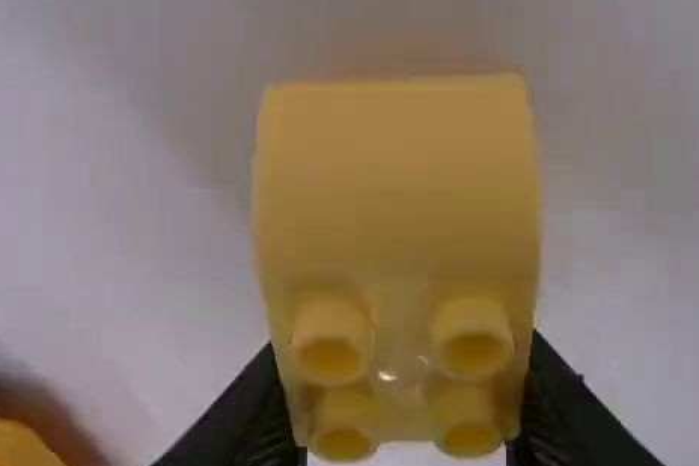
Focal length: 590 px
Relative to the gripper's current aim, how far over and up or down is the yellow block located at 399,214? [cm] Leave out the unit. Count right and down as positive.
-0.1, -3.8

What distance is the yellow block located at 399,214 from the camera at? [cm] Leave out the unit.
6.4

